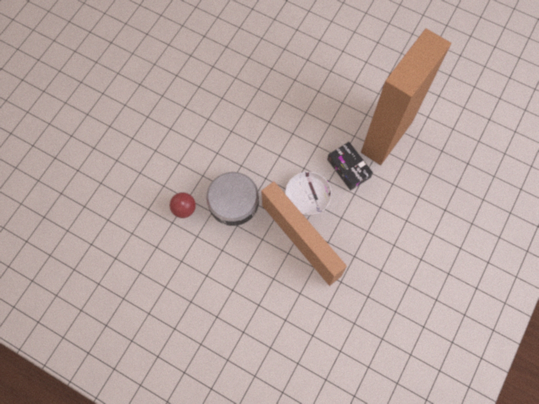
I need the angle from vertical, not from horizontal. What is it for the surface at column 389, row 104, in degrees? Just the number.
0
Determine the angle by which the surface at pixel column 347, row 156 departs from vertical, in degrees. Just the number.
90
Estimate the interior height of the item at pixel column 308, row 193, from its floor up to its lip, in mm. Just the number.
13
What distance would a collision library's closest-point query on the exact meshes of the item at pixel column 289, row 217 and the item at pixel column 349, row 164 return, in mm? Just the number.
107
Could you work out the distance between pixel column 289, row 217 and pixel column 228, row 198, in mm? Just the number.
114
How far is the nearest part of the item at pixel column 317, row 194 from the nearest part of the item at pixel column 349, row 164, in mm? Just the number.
26
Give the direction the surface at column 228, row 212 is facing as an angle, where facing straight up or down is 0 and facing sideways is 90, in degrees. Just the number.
0
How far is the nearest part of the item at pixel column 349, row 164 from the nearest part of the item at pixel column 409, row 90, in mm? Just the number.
12
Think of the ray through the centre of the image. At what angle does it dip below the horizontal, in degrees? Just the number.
71
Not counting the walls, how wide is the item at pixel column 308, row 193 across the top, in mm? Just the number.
74
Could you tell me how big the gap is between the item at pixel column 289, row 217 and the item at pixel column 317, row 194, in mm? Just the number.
7
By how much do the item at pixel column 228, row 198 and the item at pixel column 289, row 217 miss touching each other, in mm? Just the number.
5
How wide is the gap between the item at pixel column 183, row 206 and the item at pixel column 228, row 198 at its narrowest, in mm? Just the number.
19
